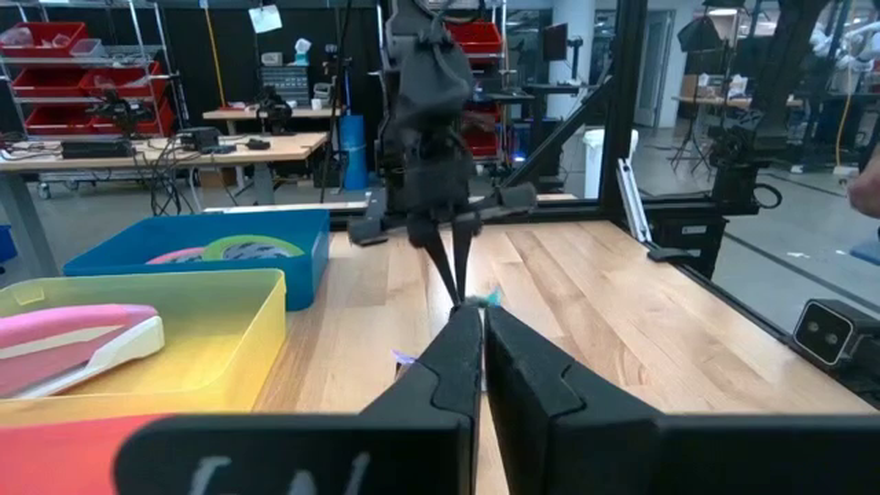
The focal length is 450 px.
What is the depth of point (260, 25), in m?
3.603
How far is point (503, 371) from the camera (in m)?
0.080
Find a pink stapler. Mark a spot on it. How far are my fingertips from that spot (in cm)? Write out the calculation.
Where the fingertips would meet: pixel (484, 329), depth ≈ 11.0 cm
Pink stapler: pixel (69, 343), depth ≈ 36.0 cm
Ahead = object depth - fingertip depth = 36.0 - 11.0 = 25.0 cm
Right of the fingertips ≈ -31.6 cm
Down from the fingertips ≈ 5.6 cm
Total distance = sqrt(ahead^2 + right^2 + down^2) = sqrt(25.0^2 + (-31.6)^2 + 5.6^2) = 40.7 cm
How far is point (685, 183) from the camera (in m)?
3.738
